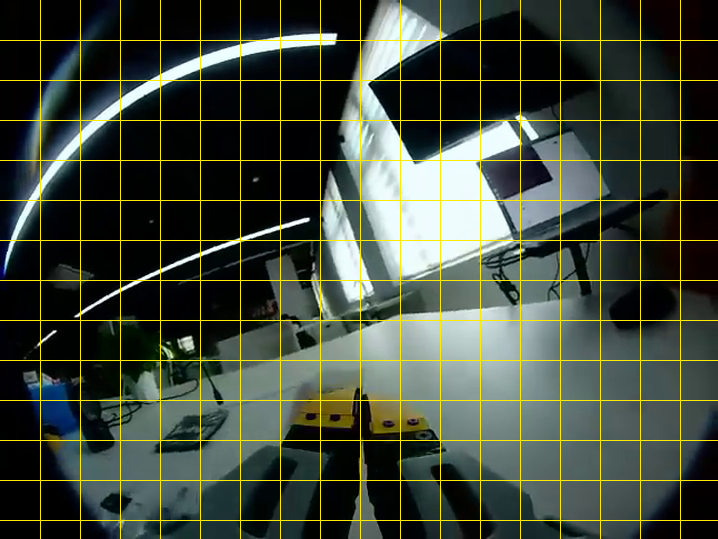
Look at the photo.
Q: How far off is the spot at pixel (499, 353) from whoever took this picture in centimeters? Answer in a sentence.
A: The camera sees the spot at pixel (499, 353) at a depth of 28.4 cm.
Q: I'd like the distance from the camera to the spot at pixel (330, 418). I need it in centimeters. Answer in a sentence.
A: From where the picture was taken, the spot at pixel (330, 418) is about 8.0 cm away.
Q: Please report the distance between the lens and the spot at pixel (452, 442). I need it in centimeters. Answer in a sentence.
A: The camera's distance to the spot at pixel (452, 442) comes out to 15.2 cm.
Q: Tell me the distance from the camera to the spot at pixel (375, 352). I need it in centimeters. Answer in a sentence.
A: In this image, the depth of the spot at pixel (375, 352) is roughly 56.1 cm.
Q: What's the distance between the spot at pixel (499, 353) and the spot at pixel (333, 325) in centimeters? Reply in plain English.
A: Straight-line distance, the spot at pixel (499, 353) to the spot at pixel (333, 325): 284.8 cm.
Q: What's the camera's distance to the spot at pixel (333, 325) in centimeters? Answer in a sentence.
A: The image puts the spot at pixel (333, 325) at a depth of 300.0 cm.
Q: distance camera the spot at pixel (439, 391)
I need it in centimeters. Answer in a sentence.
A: Measured from the camera, the spot at pixel (439, 391) is 25.3 cm away.
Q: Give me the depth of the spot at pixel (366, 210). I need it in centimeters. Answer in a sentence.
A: The z-distance from the camera to the spot at pixel (366, 210) is 234.2 cm.
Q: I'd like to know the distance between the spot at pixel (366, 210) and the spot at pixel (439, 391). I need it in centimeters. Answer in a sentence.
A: distance from the spot at pixel (366, 210) to the spot at pixel (439, 391) is roughly 224.5 cm
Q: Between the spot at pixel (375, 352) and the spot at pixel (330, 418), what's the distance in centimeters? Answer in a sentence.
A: The distance from the spot at pixel (375, 352) to the spot at pixel (330, 418) is 49.8 cm.
